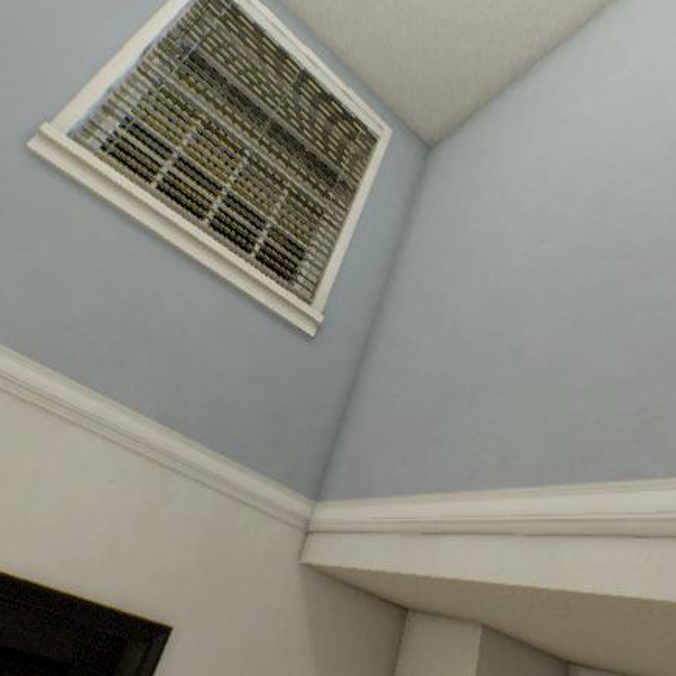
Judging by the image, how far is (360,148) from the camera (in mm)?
3001

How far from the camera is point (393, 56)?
116 inches

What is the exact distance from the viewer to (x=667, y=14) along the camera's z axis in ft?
6.62

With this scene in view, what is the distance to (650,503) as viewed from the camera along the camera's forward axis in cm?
104

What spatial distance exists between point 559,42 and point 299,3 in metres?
1.42

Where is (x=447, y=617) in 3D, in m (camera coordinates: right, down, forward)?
(0.45, 1.16, 2.01)

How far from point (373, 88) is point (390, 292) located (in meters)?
1.38

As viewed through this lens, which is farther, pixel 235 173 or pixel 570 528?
pixel 235 173

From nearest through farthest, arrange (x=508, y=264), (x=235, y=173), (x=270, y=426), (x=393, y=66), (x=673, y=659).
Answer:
(x=673, y=659)
(x=508, y=264)
(x=270, y=426)
(x=235, y=173)
(x=393, y=66)

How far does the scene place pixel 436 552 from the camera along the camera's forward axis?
4.69ft

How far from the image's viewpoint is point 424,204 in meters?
2.93

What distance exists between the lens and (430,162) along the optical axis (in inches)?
127

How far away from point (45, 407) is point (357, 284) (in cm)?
153

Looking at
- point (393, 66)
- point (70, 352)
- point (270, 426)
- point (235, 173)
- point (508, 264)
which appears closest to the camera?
point (70, 352)

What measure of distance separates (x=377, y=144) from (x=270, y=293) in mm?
1364

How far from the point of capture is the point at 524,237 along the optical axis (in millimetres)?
1955

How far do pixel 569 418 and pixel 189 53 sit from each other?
230 centimetres

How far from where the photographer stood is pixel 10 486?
150cm

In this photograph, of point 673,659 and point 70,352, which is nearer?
point 673,659

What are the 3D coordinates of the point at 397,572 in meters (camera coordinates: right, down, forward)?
(0.19, 0.73, 1.51)

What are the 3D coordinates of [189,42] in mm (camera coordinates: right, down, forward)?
(-709, -1403, 2453)

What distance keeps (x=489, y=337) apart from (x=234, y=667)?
147cm

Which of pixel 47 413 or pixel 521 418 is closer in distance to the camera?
pixel 521 418
